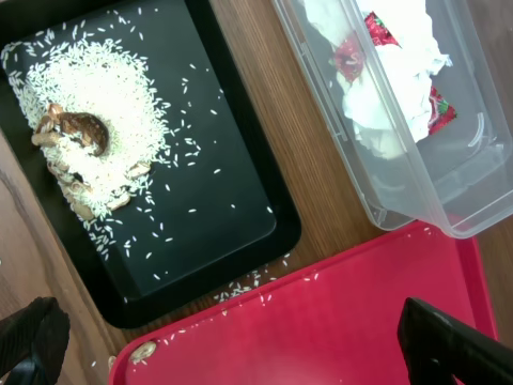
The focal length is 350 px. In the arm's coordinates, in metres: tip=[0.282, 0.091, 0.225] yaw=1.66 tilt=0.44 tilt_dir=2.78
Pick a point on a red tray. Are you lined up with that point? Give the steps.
Red tray: pixel (305, 332)
Going straight down, the gripper lands at: (181, 212)
Error right in the picture ≈ 0.130 m
Error up in the picture ≈ -0.129 m
Picture right, in the arm's axes = (cos(yaw), sin(yaw)) = (cos(1.66), sin(1.66)) = (-0.089, 0.996)
Picture up, in the arm's axes = (-sin(yaw), cos(yaw)) = (-0.996, -0.089)
Move = error right × picture right + error up × picture up = 0.130 × (-0.089, 0.996) + (-0.129) × (-0.996, -0.089) = (0.117, 0.141) m
Target = tip + move = (0.282, 0.091) + (0.117, 0.141) = (0.399, 0.232) m
Distance to move = √(0.117² + 0.141²) = 0.183 m
Lined up (within 0.02 m)? 0.183 ≥ 0.02, so no
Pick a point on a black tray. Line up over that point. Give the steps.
Black tray: pixel (229, 240)
Going straight down, the gripper lands at: (181, 212)
Error right in the picture ≈ 0.047 m
Error up in the picture ≈ -0.028 m
Picture right, in the arm's axes = (cos(yaw), sin(yaw)) = (cos(1.66), sin(1.66)) = (-0.089, 0.996)
Picture up, in the arm's axes = (-sin(yaw), cos(yaw)) = (-0.996, -0.089)
Move = error right × picture right + error up × picture up = 0.047 × (-0.089, 0.996) + (-0.028) × (-0.996, -0.089) = (0.024, 0.049) m
Target = tip + move = (0.282, 0.091) + (0.024, 0.049) = (0.306, 0.140) m
Distance to move = √(0.024² + 0.049²) = 0.055 m
Lined up already (within 0.02 m)? 0.055 ≥ 0.02, so no
